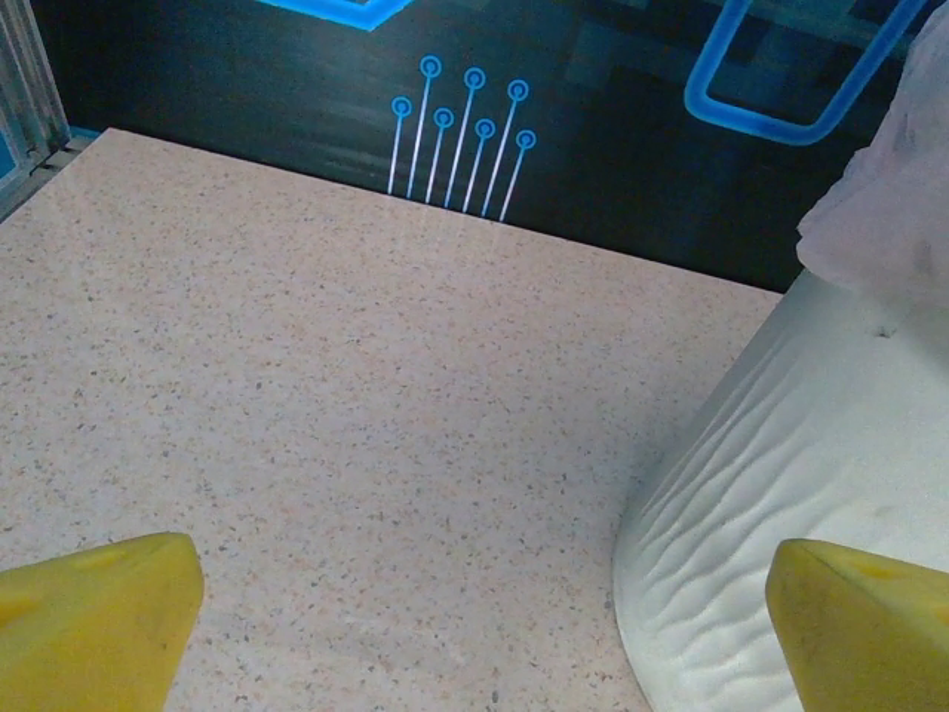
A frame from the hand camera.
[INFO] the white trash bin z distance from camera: 18cm
